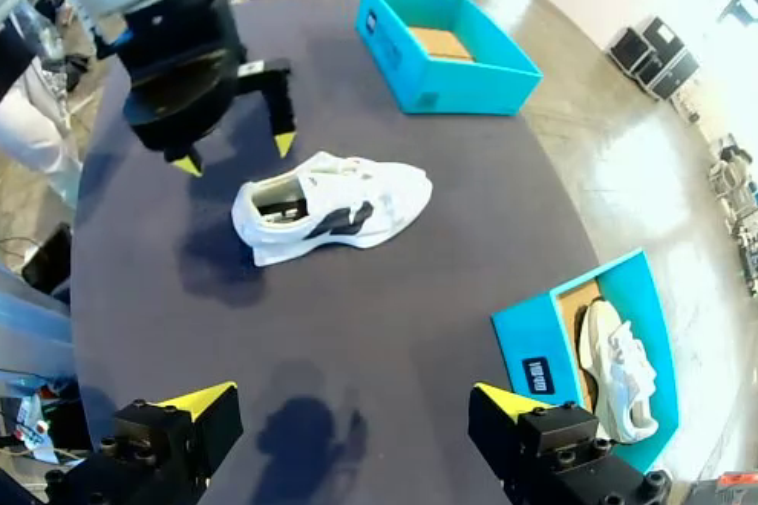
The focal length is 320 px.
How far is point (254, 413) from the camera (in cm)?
37.4
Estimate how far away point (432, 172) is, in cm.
53.6
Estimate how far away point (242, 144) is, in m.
0.493
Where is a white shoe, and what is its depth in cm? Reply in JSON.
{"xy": [336, 210], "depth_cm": 38.3}
